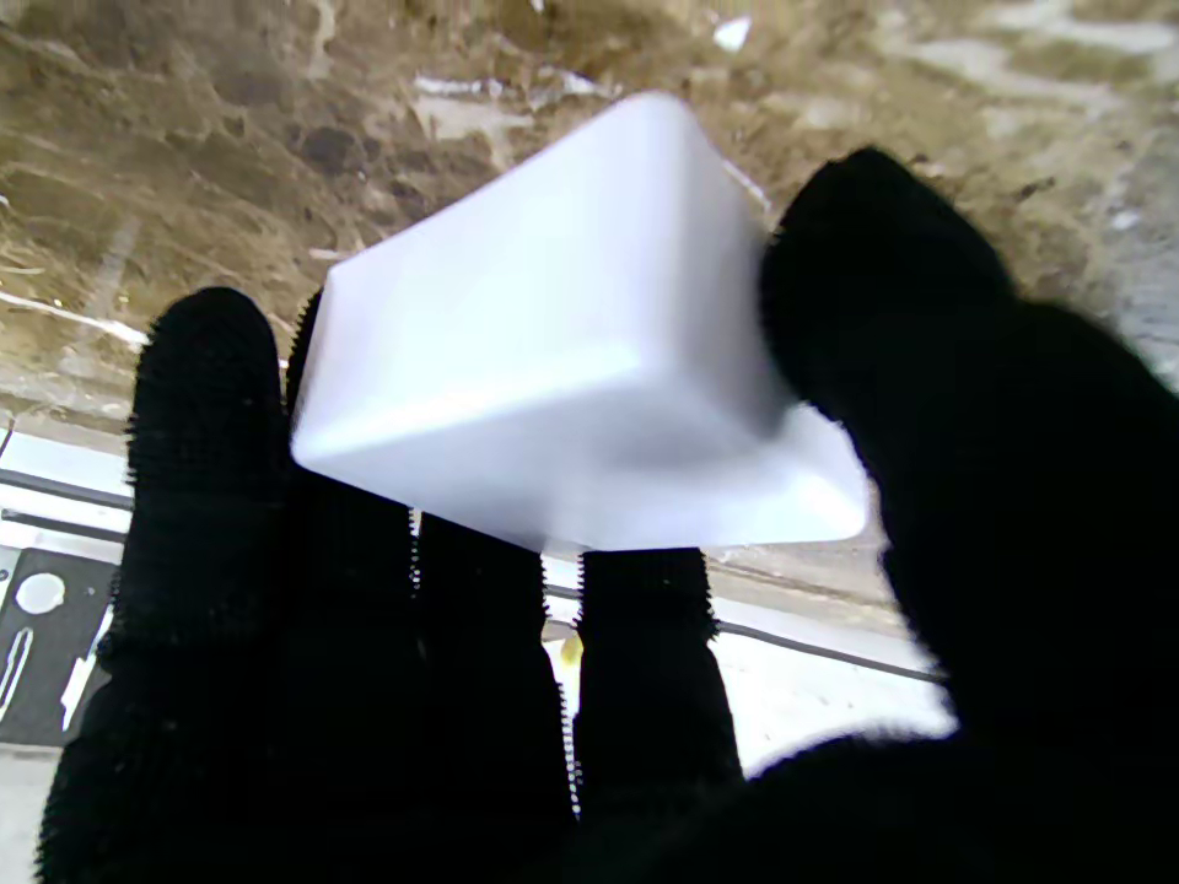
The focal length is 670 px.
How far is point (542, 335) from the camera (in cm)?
7.5
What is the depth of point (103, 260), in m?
0.181
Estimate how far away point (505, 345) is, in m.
0.078
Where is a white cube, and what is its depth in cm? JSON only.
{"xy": [548, 397], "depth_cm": 7.5}
